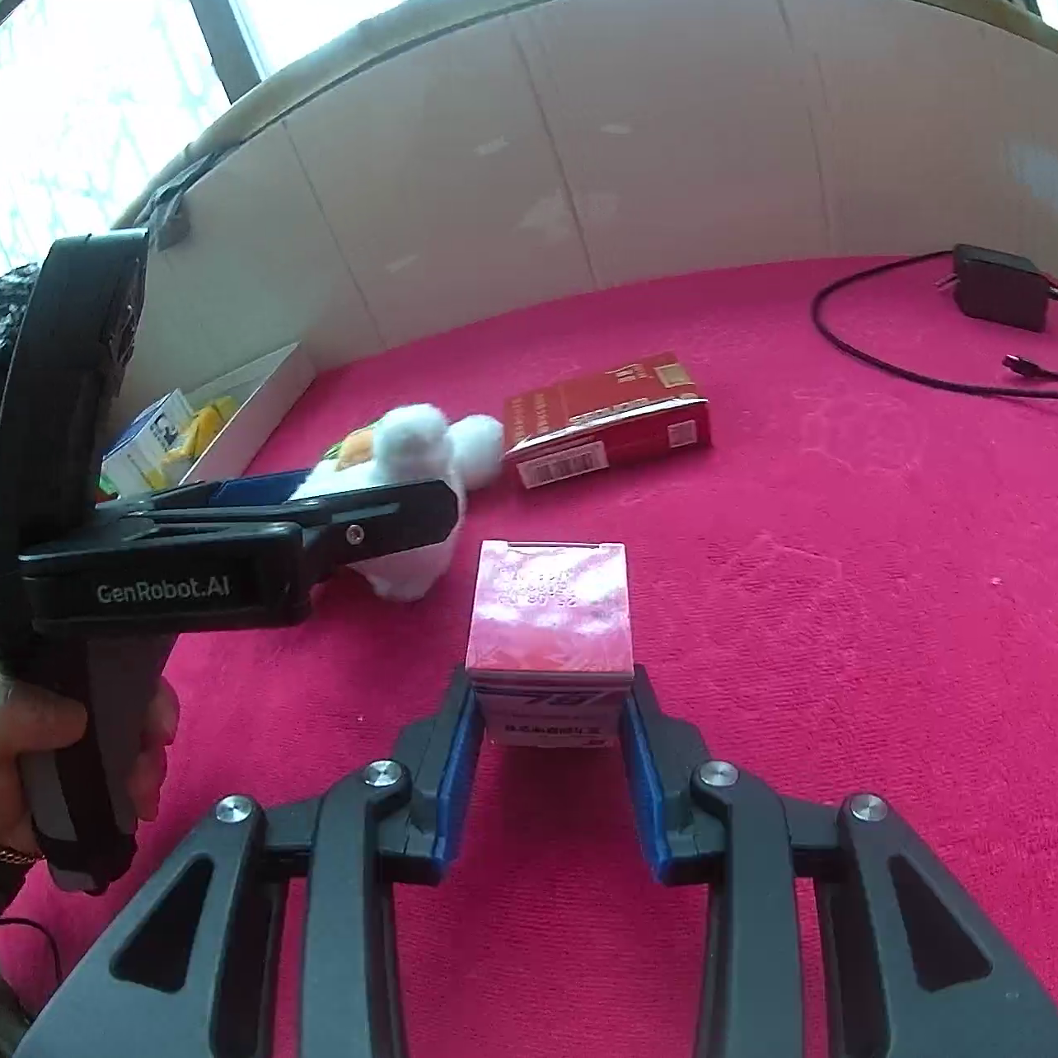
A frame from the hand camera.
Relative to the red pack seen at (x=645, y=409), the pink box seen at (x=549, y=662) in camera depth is closer.
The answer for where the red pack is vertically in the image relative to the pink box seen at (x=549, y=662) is up.
